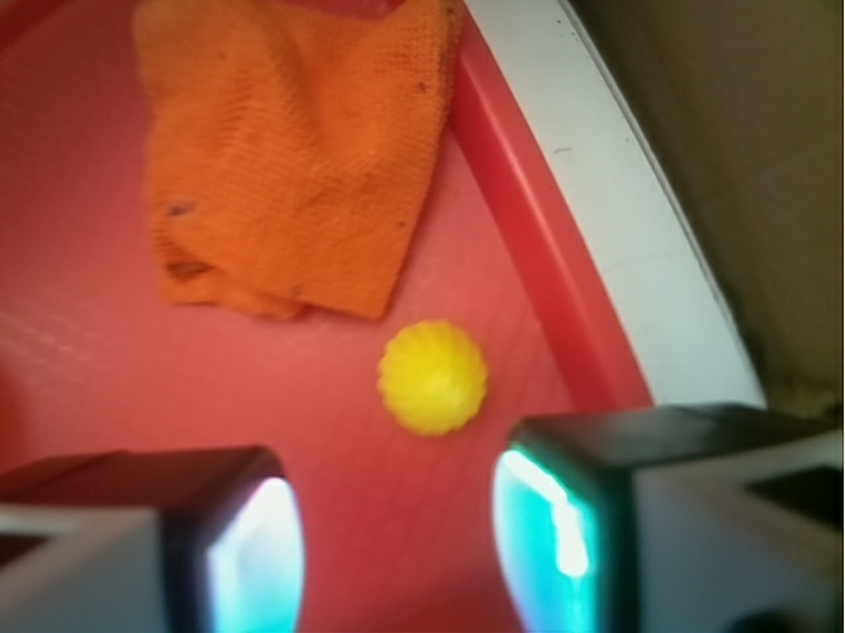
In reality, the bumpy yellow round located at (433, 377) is 33 mm wide.
